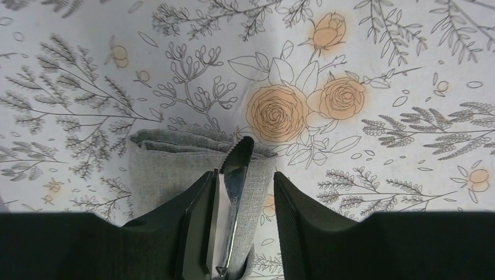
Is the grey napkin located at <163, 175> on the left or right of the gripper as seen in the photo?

left

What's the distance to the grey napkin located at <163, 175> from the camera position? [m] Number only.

0.170

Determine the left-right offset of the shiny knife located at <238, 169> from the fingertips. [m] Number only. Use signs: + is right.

-0.003

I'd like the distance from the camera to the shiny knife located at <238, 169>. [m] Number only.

0.147

